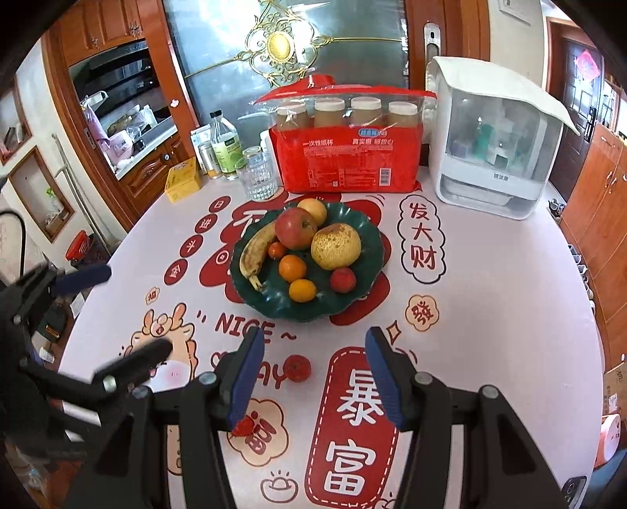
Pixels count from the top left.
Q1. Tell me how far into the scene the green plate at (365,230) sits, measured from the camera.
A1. 36.8 cm.

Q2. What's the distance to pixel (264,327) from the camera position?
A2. 31.3 cm.

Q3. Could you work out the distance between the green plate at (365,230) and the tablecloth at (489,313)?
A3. 23.2 cm.

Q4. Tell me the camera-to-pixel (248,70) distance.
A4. 42.7 cm.

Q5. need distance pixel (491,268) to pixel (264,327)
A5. 36.5 cm.

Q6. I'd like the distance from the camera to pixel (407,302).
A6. 30.7 cm.

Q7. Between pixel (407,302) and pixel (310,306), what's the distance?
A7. 13.1 cm.

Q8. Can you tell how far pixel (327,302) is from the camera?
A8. 31.0 cm.

